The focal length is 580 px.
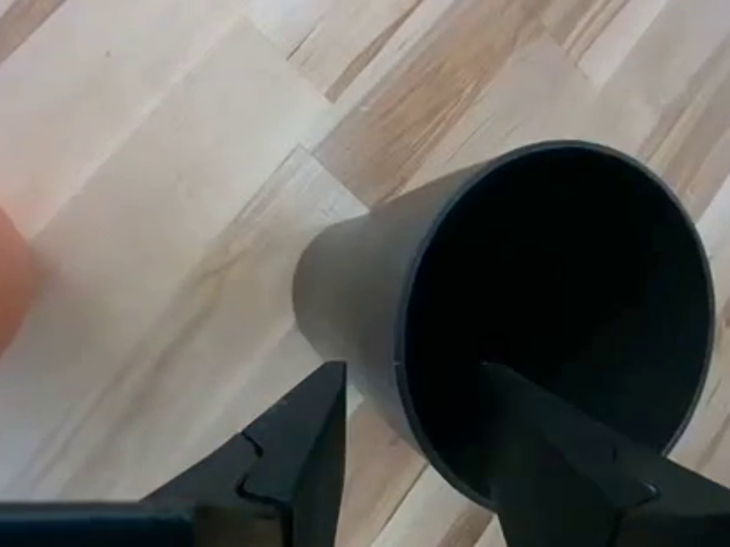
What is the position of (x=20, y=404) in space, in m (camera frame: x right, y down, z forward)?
(-0.120, 0.046, 0.198)

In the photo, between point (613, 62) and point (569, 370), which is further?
point (613, 62)

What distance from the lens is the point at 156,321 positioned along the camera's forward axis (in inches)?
8.34

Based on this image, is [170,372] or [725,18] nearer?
[170,372]

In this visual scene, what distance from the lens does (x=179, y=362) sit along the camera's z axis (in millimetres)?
215

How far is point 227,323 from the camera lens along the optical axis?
220 mm

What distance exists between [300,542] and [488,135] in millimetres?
221

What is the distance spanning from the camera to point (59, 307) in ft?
0.660

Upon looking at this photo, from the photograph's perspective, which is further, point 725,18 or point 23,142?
point 725,18

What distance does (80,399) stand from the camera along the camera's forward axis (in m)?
0.204

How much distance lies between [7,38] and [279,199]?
105mm

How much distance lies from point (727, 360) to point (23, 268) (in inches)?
13.04

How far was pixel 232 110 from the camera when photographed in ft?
0.718

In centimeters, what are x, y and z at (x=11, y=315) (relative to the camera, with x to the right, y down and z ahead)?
(-9.3, 1.1, 15.0)

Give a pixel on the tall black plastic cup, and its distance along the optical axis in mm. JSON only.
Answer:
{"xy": [543, 305], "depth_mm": 162}

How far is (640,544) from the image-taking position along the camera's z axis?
0.054 m

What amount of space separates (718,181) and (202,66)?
26.1cm

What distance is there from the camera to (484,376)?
0.331ft
